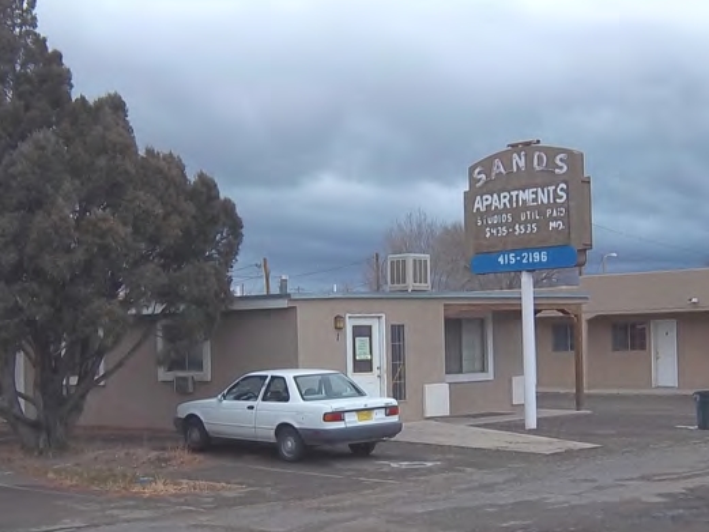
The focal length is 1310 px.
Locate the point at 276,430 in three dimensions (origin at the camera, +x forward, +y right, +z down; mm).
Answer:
(20005, -1177, 2506)

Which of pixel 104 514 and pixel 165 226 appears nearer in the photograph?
pixel 104 514

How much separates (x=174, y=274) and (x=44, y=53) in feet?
14.0

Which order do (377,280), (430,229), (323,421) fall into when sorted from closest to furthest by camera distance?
(323,421)
(377,280)
(430,229)

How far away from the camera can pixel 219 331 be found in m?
25.6

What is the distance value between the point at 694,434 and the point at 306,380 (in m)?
7.56

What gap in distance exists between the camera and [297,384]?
20.0m

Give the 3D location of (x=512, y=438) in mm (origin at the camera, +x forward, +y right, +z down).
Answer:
(22469, 2712, 2969)

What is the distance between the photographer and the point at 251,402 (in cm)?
2051

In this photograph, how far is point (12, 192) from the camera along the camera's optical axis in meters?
19.5

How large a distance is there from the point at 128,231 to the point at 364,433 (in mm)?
4567

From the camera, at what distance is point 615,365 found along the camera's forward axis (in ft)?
138

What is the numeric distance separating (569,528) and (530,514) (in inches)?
43.2

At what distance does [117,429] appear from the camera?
27.0 meters

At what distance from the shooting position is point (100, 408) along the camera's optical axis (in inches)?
1104

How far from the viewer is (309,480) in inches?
693

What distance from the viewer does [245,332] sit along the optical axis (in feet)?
82.7

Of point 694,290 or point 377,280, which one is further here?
point 377,280

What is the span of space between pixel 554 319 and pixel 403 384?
56.5ft

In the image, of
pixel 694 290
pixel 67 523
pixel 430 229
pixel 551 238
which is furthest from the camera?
pixel 430 229

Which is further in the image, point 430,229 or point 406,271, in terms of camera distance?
point 430,229

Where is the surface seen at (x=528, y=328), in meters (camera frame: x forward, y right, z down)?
(24.39, 3.25, 1.17)

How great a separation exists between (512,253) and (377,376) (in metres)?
3.53
